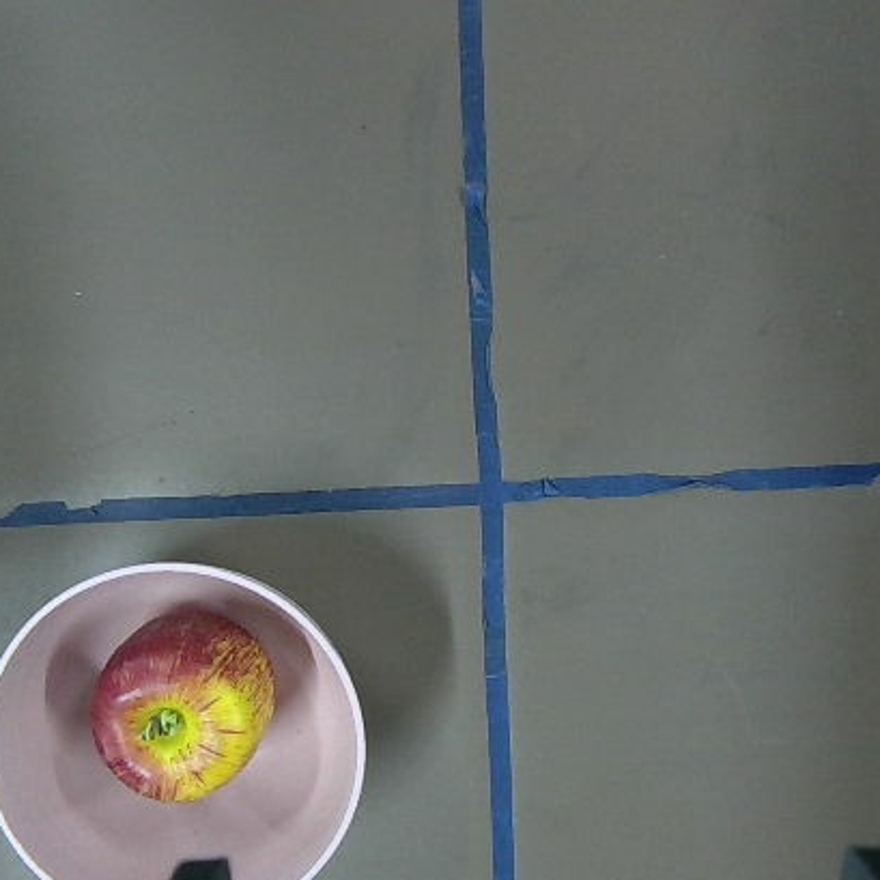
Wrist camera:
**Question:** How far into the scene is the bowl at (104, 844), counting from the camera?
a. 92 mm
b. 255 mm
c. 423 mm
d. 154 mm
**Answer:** c

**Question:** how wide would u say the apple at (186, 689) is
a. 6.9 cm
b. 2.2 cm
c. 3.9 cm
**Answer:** a

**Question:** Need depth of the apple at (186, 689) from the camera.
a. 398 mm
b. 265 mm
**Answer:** a

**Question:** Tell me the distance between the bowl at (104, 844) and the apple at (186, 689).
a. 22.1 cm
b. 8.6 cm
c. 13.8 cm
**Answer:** b

